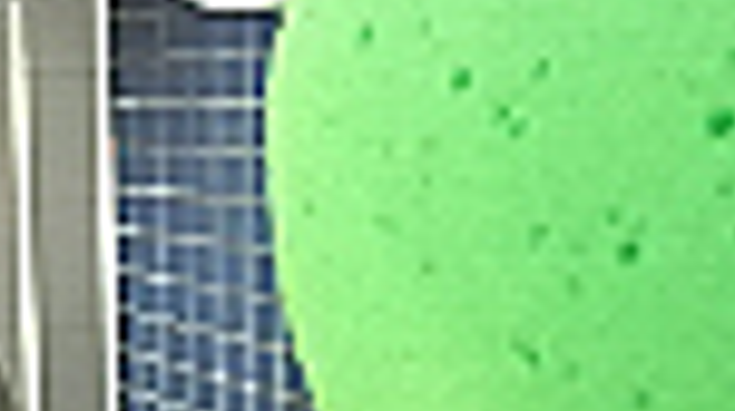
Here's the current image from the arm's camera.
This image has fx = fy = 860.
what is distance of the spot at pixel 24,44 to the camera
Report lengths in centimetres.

roughly 112.1 cm

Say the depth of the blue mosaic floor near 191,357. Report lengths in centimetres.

roughly 107.9 cm

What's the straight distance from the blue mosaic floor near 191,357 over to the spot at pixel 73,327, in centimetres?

roughly 19.5 cm

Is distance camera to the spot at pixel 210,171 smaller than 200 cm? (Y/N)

Y

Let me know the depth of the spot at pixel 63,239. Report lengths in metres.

roughly 1.159 m

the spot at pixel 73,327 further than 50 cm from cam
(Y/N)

Y

